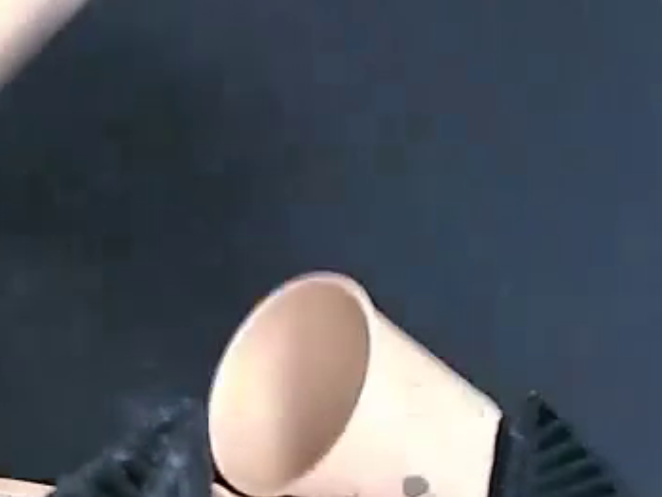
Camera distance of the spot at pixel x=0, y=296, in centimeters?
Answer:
28.8 centimeters.
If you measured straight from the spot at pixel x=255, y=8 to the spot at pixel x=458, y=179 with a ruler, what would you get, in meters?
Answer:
0.120 meters.
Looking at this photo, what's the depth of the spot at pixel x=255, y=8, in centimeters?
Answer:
34.0 centimeters.
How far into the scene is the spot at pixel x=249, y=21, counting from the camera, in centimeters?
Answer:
33.8 centimeters.
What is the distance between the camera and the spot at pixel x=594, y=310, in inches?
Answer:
17.5 inches.
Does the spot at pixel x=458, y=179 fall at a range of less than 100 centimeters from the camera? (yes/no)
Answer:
Yes.
